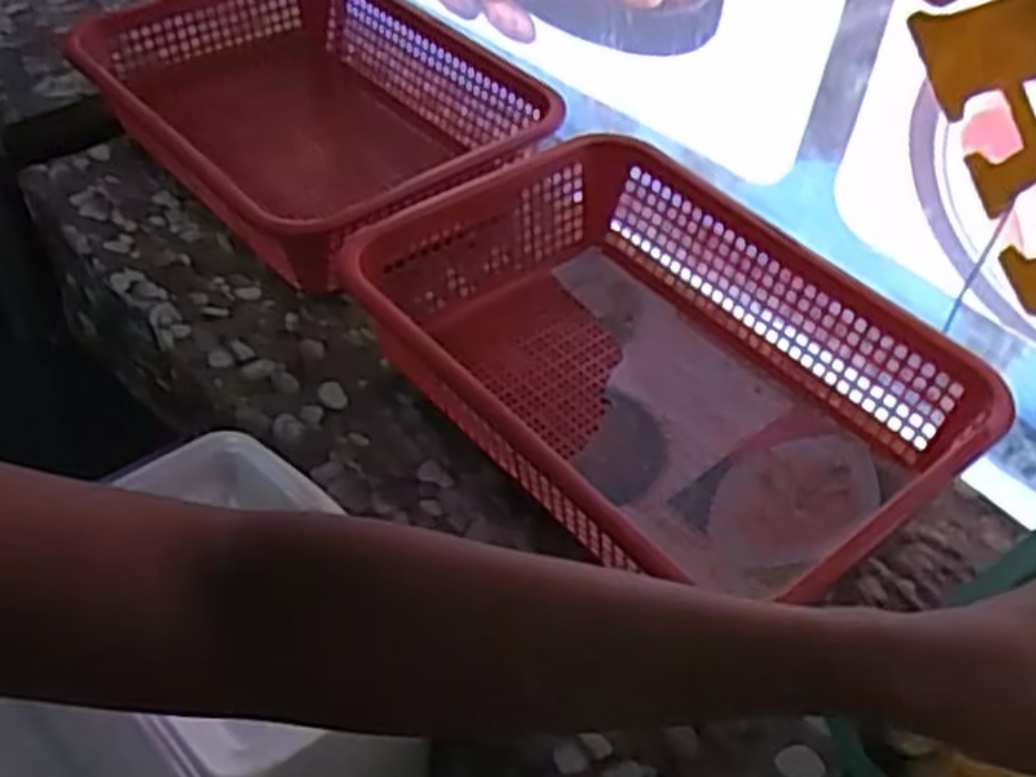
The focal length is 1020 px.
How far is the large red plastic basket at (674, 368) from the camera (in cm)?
63.1
